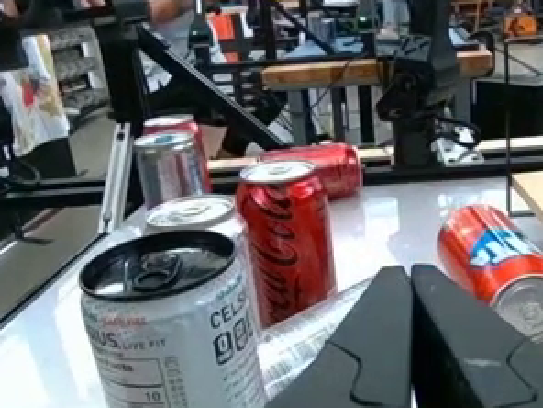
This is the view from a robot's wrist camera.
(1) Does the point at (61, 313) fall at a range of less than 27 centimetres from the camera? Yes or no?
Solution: No
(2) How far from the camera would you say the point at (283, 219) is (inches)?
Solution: 15.8 inches
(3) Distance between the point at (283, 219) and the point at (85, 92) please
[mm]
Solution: 4457 millimetres
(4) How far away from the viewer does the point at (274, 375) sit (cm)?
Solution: 32.0 centimetres
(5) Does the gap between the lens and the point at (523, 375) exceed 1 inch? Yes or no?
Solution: Yes
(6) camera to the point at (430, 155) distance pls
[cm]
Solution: 74.2 centimetres
